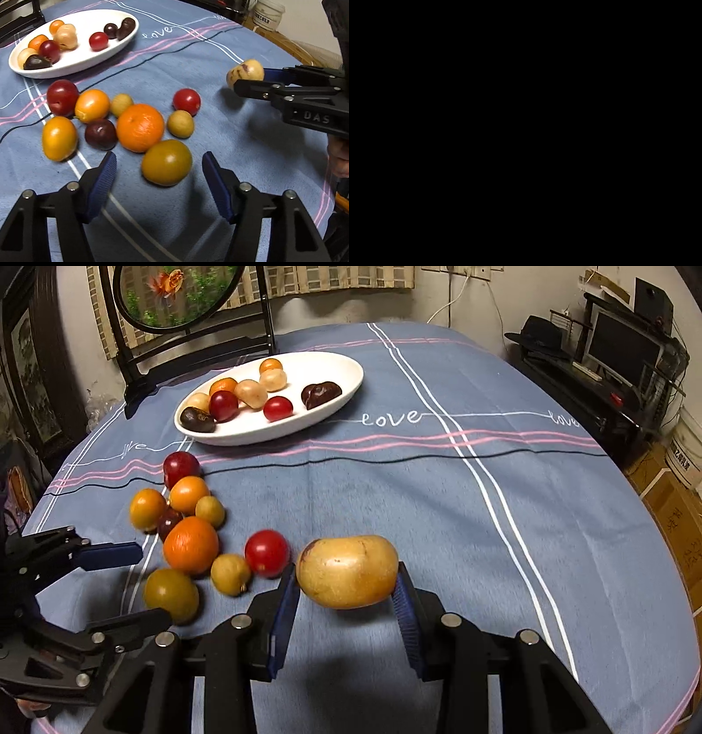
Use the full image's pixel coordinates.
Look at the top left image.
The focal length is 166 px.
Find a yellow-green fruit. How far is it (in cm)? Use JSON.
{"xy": [166, 162], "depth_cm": 11.8}
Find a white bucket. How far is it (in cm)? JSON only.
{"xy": [268, 12], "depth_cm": 90.5}
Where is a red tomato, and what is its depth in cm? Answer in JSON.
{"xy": [186, 101], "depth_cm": 17.2}
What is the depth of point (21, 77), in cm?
20.2
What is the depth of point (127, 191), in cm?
12.8
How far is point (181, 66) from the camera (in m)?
0.24
